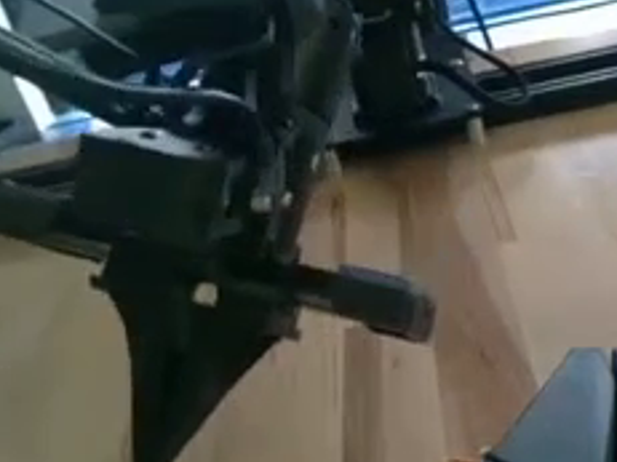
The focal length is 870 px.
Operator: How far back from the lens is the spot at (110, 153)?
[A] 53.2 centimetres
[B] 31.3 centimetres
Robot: B
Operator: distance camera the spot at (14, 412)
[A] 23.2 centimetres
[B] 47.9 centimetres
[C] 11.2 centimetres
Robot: B
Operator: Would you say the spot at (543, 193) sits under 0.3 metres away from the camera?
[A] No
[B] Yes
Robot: A
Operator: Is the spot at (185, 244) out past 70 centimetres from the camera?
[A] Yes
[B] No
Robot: B
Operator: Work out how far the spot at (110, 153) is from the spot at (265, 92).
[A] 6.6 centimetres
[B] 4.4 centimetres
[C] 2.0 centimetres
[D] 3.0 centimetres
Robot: A
